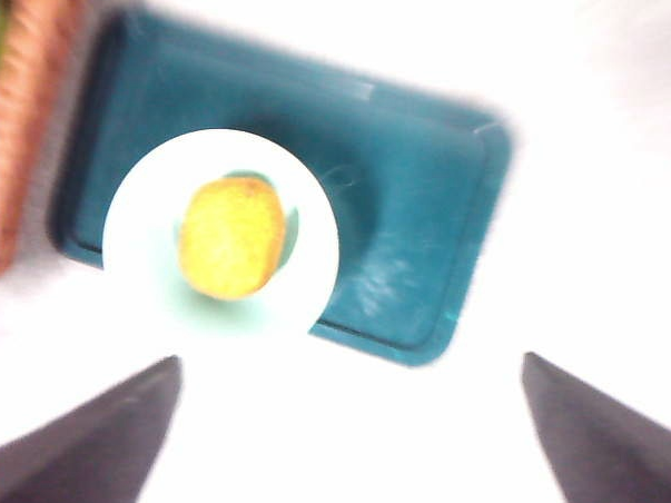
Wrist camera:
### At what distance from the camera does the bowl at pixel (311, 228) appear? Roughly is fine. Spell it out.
twenty-eight centimetres

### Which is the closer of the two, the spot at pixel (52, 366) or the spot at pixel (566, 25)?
the spot at pixel (566, 25)

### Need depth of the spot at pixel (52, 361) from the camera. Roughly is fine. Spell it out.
thirty-four centimetres

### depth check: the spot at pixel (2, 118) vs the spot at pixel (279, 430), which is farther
the spot at pixel (279, 430)

